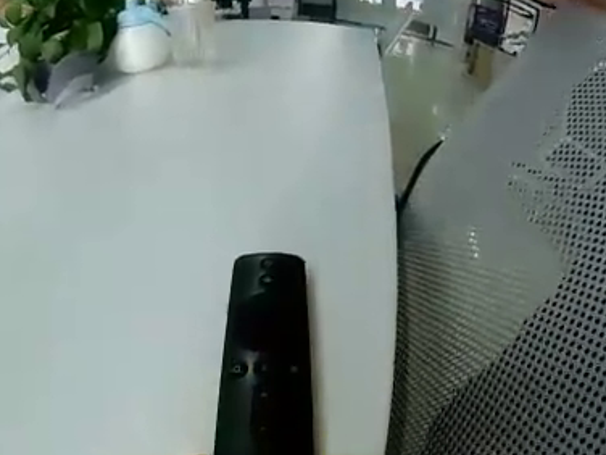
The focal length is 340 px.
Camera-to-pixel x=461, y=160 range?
19.8 centimeters.
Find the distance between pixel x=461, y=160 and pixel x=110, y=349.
23.1 centimeters.
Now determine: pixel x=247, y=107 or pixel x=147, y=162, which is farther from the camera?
Pixel x=247, y=107.
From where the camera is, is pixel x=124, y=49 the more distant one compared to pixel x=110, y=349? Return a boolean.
True
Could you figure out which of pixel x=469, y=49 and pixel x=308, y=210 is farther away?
Pixel x=469, y=49.
